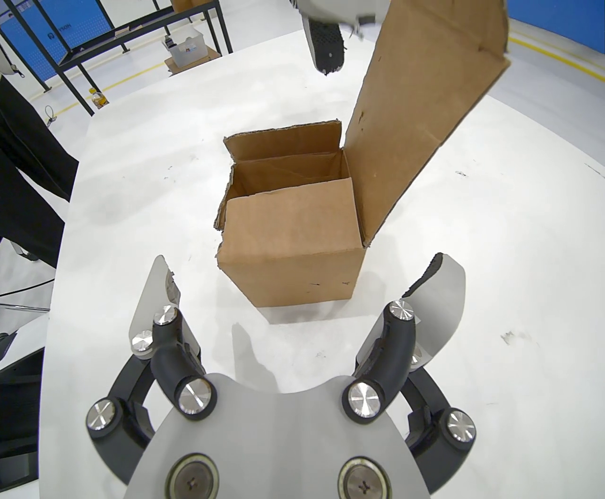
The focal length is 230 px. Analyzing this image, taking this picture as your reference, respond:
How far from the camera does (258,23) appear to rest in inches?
93.75

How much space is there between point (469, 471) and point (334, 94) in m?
0.427

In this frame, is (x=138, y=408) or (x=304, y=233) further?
(x=304, y=233)

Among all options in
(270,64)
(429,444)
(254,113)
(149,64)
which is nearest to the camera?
(429,444)

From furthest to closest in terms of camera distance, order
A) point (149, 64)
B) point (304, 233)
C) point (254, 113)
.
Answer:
1. point (149, 64)
2. point (254, 113)
3. point (304, 233)

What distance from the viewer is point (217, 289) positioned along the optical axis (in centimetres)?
20.6

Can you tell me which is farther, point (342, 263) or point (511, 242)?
point (511, 242)

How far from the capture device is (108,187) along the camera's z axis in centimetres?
31.7

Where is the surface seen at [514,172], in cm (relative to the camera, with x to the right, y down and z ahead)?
(23.5, -7.7, 20.6)

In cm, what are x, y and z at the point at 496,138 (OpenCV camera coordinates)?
(24.3, -12.6, 23.3)

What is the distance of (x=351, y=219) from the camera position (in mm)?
115

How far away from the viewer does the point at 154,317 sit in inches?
3.43

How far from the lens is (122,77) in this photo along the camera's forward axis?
2.248 m

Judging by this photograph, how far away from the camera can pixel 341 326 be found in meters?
0.170

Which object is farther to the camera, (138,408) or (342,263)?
(342,263)

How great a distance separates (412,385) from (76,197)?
1.451 feet

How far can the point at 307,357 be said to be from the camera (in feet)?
0.538

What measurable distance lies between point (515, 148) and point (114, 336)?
45.1 cm

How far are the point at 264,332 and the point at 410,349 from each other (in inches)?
5.12

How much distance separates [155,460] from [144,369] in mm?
33

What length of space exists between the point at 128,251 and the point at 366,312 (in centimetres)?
25.1

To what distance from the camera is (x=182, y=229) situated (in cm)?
25.1

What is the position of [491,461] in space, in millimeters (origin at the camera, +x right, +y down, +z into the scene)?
(122, 124, 114)
